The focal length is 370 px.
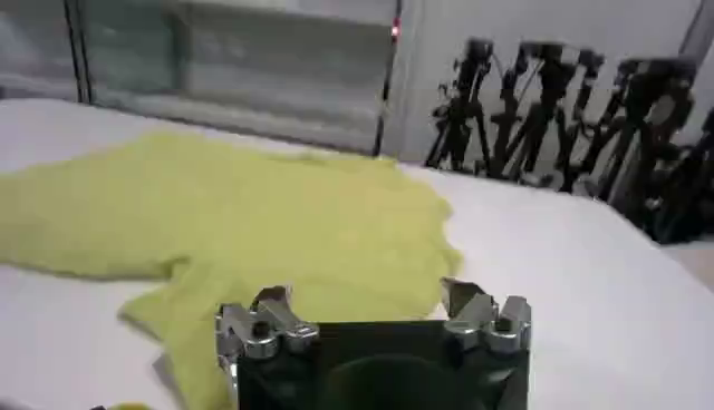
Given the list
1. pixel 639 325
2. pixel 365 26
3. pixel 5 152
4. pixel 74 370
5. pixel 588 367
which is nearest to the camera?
pixel 74 370

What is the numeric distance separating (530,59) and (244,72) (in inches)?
42.96

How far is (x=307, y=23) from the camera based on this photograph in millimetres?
1424

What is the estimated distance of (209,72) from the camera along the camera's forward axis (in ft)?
5.120

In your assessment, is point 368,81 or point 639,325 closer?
point 639,325

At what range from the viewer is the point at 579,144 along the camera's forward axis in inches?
51.19

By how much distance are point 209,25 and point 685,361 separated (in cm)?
173.2

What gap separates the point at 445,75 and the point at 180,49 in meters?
1.119

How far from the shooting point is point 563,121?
1.283 metres

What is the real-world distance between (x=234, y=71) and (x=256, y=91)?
12.2 cm

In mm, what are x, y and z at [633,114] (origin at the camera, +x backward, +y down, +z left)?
(-1148, -307, -853)

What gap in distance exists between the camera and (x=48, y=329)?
27.0 cm

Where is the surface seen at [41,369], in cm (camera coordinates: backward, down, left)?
(-24.2, 10.4, 21.2)

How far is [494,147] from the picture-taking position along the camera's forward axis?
124.8 cm

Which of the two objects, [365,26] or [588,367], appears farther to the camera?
[365,26]

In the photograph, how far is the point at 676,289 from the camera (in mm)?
416

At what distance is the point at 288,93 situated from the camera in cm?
152.7

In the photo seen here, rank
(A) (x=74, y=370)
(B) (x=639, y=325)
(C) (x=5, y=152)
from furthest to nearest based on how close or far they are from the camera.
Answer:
(C) (x=5, y=152) > (B) (x=639, y=325) > (A) (x=74, y=370)

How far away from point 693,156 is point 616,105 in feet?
0.893

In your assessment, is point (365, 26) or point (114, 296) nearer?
point (114, 296)

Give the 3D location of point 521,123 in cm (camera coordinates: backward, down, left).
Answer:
(-123.7, -29.9, -53.9)

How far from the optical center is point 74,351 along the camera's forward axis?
257mm

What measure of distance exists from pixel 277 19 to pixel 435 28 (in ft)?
2.066
